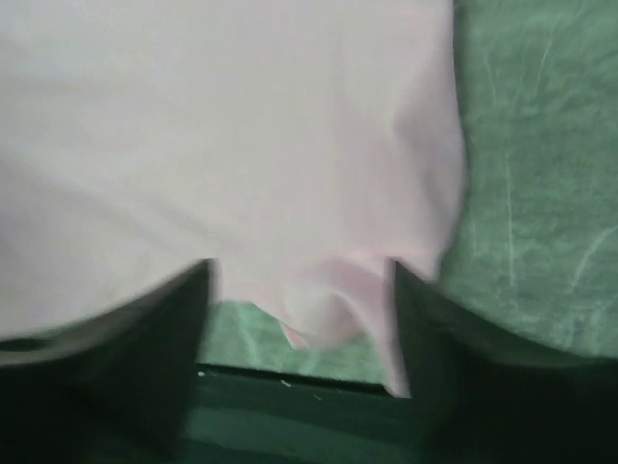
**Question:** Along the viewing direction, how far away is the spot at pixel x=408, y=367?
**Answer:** 118 mm.

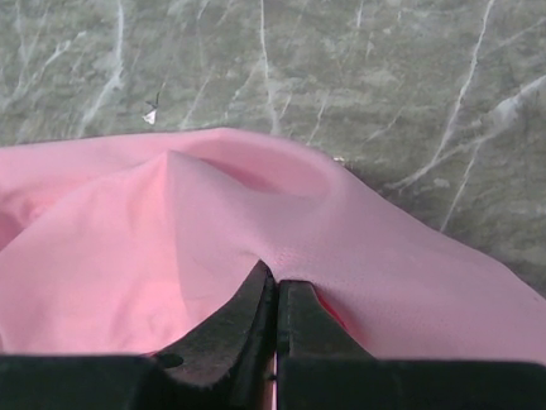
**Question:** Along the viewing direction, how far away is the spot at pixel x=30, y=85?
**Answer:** 388 mm.

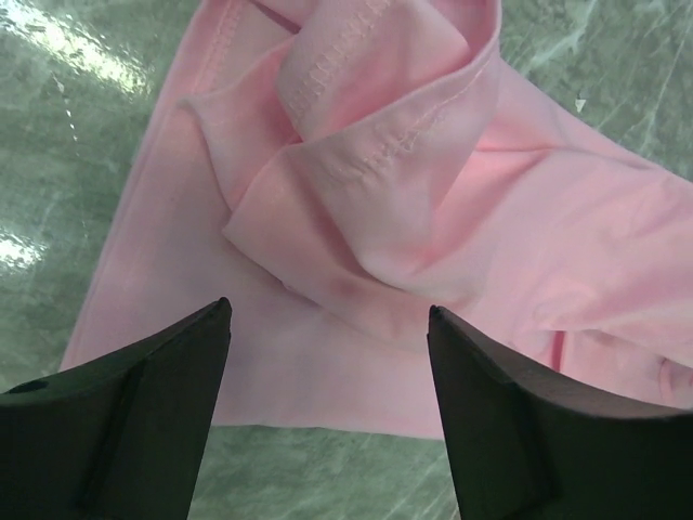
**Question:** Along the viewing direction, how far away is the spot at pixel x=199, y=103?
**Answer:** 172 mm.

